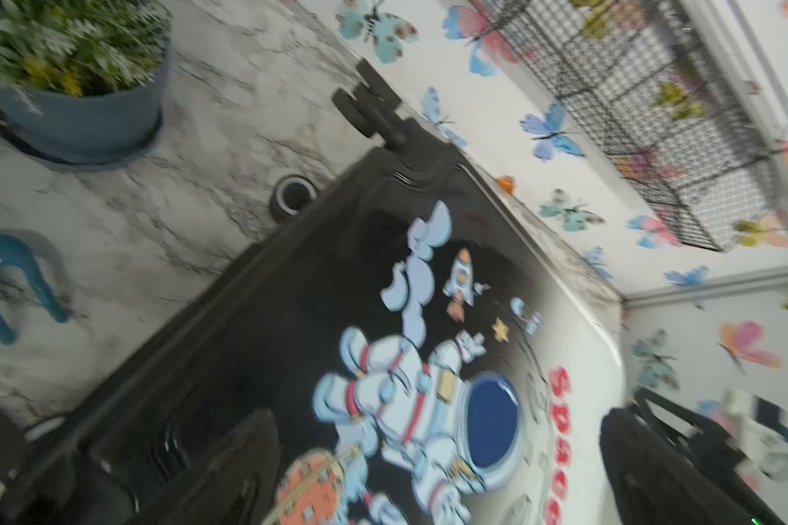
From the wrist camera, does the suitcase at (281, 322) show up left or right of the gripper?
Left
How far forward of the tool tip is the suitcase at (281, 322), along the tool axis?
About 9.4 centimetres
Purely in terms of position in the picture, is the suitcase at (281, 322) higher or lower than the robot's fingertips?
Higher
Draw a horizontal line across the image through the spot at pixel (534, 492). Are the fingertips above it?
Yes
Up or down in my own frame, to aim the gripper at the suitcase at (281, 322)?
Down
